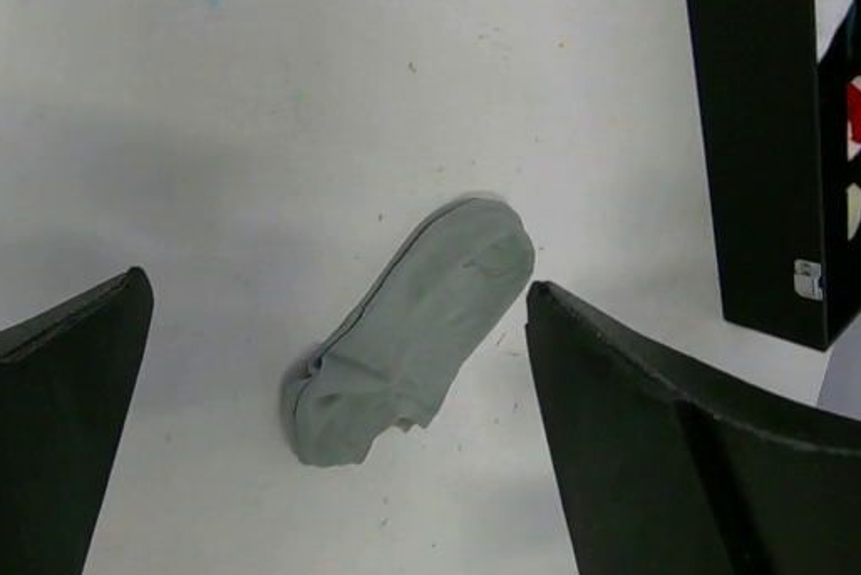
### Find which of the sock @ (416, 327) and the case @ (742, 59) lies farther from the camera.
The case

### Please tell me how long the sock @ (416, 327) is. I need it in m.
About 0.179 m

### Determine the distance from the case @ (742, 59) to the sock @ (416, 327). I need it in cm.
About 27.5 cm

